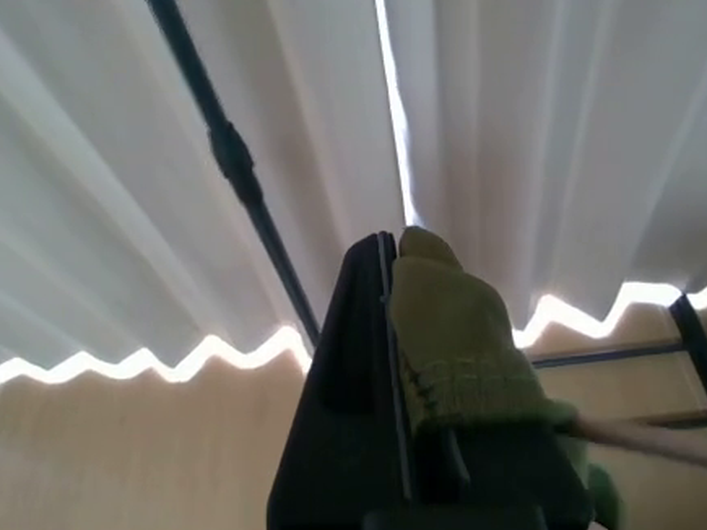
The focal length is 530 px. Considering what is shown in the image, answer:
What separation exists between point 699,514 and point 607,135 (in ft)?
2.422

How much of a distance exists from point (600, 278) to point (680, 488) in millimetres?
427

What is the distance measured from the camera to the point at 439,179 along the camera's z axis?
0.812 meters

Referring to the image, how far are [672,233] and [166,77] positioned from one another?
3.002 feet

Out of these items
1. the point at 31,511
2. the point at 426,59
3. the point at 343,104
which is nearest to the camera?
the point at 426,59

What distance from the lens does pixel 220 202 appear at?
0.872 metres

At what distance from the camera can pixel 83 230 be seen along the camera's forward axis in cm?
93.1

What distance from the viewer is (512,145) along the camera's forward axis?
770 mm

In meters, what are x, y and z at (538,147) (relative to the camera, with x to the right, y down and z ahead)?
(0.259, -0.167, 0.756)

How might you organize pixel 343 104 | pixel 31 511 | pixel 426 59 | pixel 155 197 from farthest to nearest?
pixel 31 511
pixel 155 197
pixel 343 104
pixel 426 59

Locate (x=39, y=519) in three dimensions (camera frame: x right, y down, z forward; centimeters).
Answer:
(-72.6, 58.8, 122.0)

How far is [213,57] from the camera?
2.072 ft

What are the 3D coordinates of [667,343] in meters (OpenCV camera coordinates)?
(0.688, 0.173, 1.169)

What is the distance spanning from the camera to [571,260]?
1054 millimetres

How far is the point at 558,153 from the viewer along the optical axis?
31.35 inches

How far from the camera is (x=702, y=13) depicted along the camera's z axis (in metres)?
0.607

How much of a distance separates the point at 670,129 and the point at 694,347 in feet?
2.027

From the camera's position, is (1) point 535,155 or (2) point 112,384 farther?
(2) point 112,384

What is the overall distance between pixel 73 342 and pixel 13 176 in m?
0.585

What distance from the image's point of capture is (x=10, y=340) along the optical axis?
1.252 metres

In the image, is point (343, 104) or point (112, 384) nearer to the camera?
point (343, 104)

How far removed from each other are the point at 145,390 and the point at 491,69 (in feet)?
3.689
